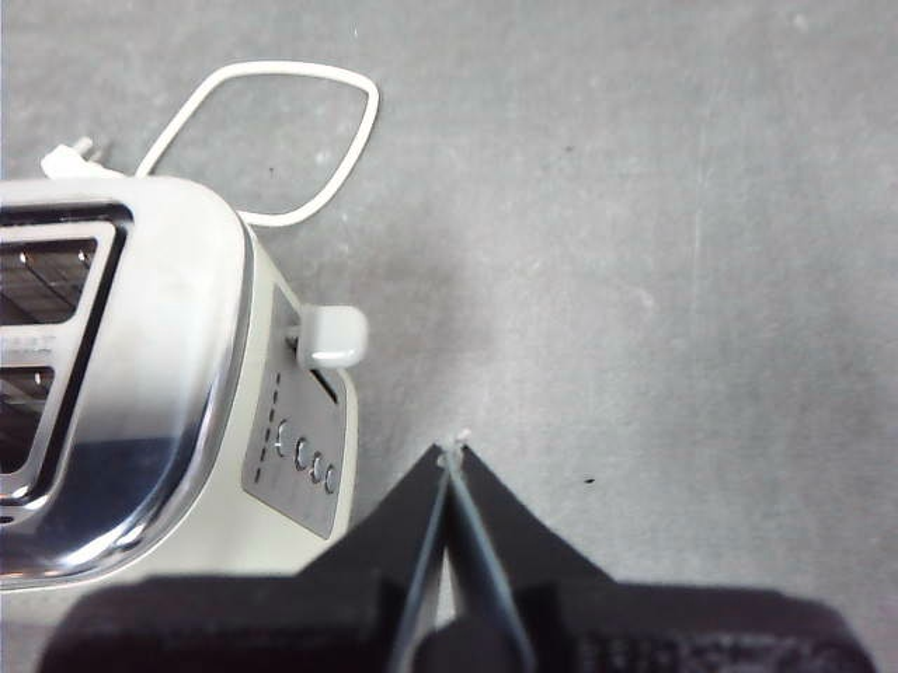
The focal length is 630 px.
If the gripper is at the image centre, which way, left or right, must it move in the image to reach the toaster?
Answer:
left
If the photo were mistakenly rotated 180 degrees and then flipped top-to-bottom, which side of centre would the toaster be on, right or left?
Answer:
right
